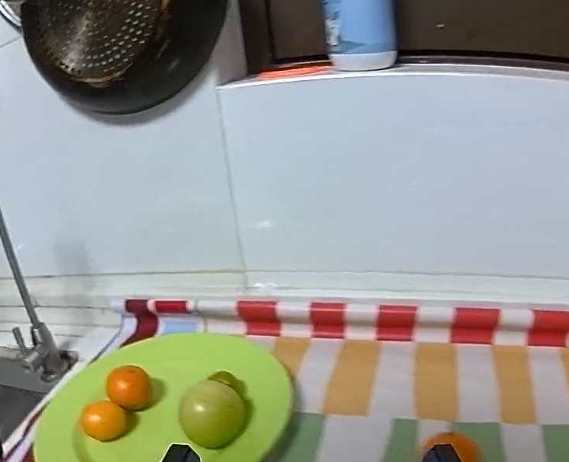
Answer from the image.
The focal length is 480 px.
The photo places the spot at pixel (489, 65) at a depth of 15.7 inches.
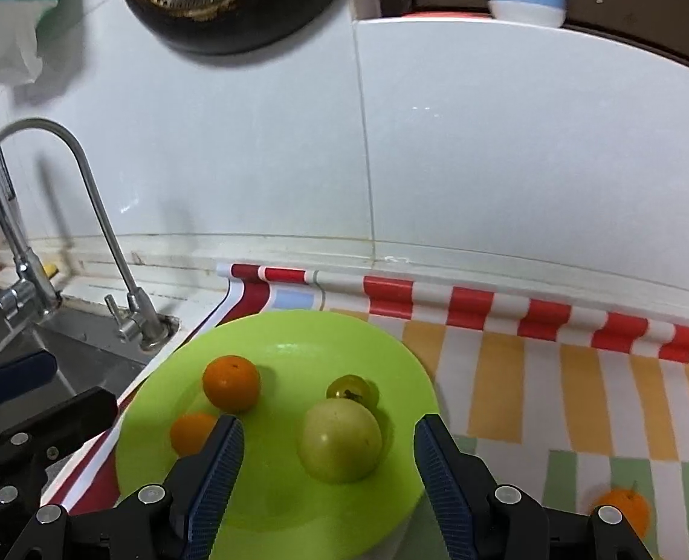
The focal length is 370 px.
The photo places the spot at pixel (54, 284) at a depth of 19.1 inches.
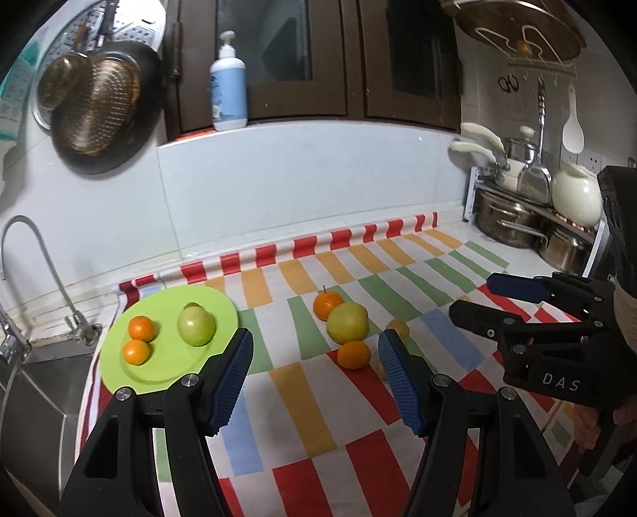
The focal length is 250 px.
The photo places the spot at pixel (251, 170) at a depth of 14.6 inches.
